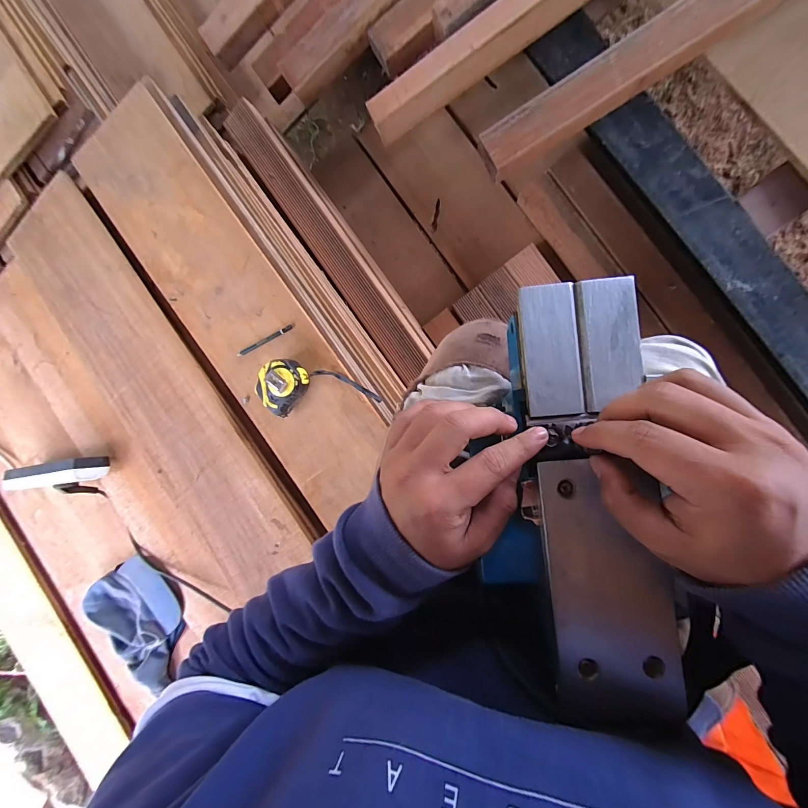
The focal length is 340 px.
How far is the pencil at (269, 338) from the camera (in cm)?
55.6
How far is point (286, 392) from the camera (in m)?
0.511
